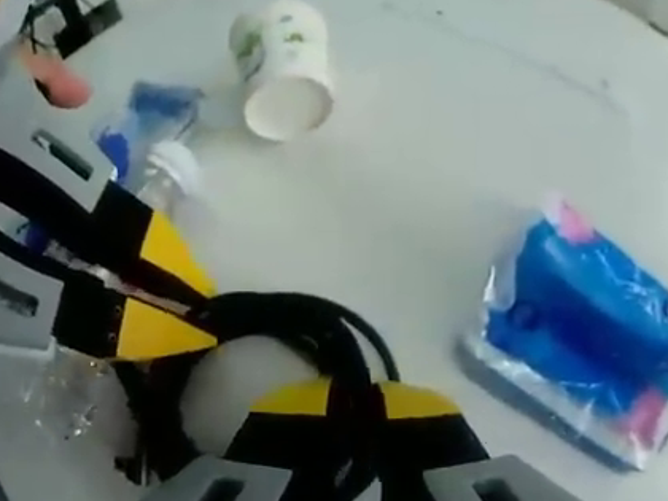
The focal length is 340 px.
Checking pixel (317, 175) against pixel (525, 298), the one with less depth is pixel (525, 298).
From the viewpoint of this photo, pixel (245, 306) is 14.2 cm away.
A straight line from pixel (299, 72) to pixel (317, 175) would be 6.0 cm long.
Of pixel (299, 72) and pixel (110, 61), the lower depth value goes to pixel (299, 72).
